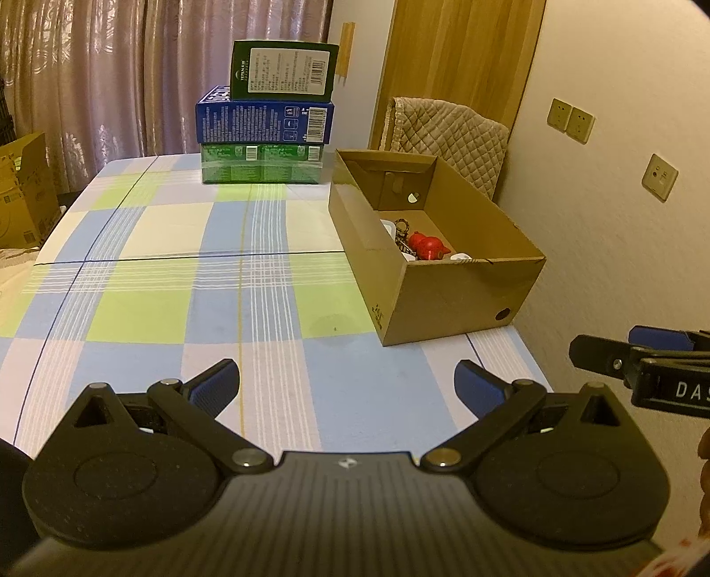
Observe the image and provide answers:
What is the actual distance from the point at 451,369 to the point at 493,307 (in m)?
0.10

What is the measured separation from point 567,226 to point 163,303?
1.00 metres

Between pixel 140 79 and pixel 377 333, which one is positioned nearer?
pixel 377 333

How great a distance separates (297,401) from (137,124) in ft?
5.43

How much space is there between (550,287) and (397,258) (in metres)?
0.80

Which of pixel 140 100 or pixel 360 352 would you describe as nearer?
pixel 360 352

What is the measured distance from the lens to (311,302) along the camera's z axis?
44.9 cm

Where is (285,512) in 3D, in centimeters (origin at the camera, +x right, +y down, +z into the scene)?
(-1.0, 3.8, 4.5)

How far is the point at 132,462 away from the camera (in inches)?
1.95

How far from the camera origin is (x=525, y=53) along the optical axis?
75.9 centimetres

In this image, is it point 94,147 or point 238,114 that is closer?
point 238,114

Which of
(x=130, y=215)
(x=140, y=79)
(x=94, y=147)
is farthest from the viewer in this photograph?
(x=94, y=147)

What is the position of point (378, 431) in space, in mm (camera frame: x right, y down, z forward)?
(32, 154, 318)

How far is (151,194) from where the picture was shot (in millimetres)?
609

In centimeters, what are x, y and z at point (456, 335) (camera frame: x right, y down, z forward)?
(14.9, 7.2, 43.3)

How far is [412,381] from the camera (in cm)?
37.1

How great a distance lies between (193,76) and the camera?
1.24m

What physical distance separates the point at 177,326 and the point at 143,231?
252 mm

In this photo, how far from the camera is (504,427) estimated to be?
0.225 ft

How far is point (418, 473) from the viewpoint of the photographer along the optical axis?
0.181ft

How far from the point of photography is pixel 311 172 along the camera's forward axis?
0.69 m

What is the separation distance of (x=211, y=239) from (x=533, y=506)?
0.56 m

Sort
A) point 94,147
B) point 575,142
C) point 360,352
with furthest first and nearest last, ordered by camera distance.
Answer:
point 94,147, point 575,142, point 360,352
